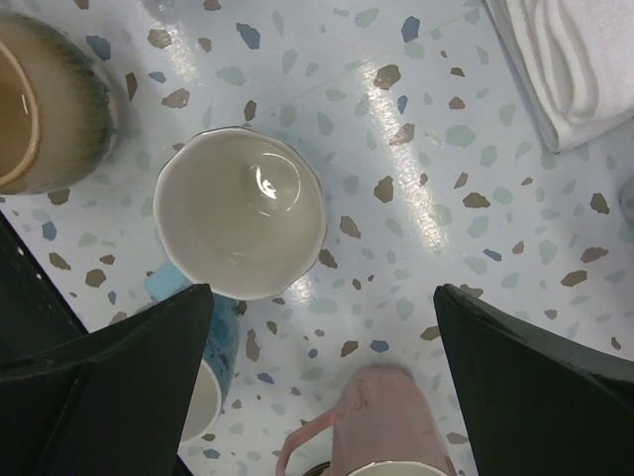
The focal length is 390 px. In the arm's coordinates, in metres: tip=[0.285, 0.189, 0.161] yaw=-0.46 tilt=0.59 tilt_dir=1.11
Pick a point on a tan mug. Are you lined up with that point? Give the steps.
Tan mug: at (57, 116)
Spot straight below the gripper: (322, 258)
Offset right in the picture ≈ -0.139 m
Offset up in the picture ≈ 0.066 m
Picture right, in the arm's axes = (cos(yaw), sin(yaw)) = (cos(-0.46), sin(-0.46)) = (0.896, -0.444)
Picture up, in the arm's axes = (-sin(yaw), cos(yaw)) = (0.444, 0.896)
Move = offset right * picture right + offset up * picture up = -0.139 * (0.896, -0.444) + 0.066 * (0.444, 0.896) = (-0.095, 0.121) m
Target = tip + move = (0.285, 0.189) + (-0.095, 0.121) = (0.190, 0.310) m
Length of the move = sqrt((-0.095)^2 + 0.121^2) = 0.154 m
Lined up (within 0.02 m)? 0.154 >= 0.02, so no
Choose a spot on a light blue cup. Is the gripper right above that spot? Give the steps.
Light blue cup: at (168, 280)
Spot straight below the gripper: (322, 258)
Offset right in the picture ≈ -0.081 m
Offset up in the picture ≈ -0.017 m
Picture right, in the arm's axes = (cos(yaw), sin(yaw)) = (cos(-0.46), sin(-0.46)) = (0.896, -0.444)
Picture up, in the arm's axes = (-sin(yaw), cos(yaw)) = (0.444, 0.896)
Move = offset right * picture right + offset up * picture up = -0.081 * (0.896, -0.444) + (-0.017) * (0.444, 0.896) = (-0.080, 0.021) m
Target = tip + move = (0.285, 0.189) + (-0.080, 0.021) = (0.205, 0.210) m
Length of the move = sqrt((-0.080)^2 + 0.021^2) = 0.083 m
Lined up (within 0.02 m)? 0.083 >= 0.02, so no
